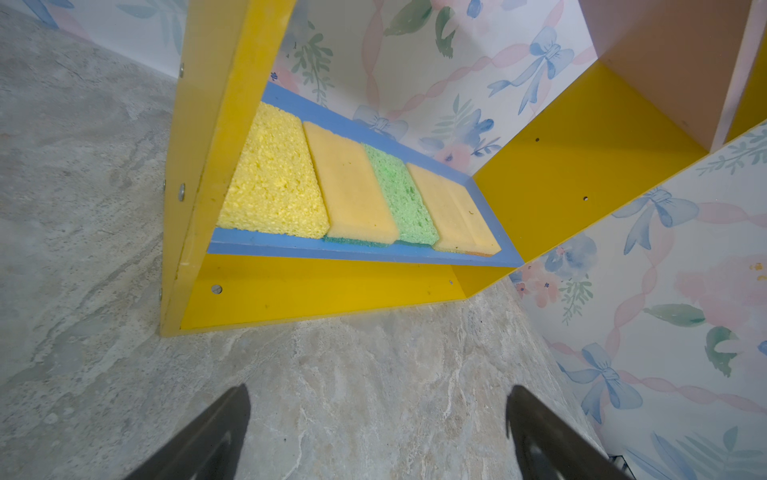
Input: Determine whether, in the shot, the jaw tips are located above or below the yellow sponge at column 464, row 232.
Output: below
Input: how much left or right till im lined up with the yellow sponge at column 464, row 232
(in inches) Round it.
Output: right: 4 in
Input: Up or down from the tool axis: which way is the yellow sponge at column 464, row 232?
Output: down
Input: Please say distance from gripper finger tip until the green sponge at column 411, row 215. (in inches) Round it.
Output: 8 in
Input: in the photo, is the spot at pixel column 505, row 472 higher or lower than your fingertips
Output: lower
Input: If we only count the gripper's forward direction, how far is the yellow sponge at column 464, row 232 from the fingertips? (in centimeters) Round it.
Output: 24 cm
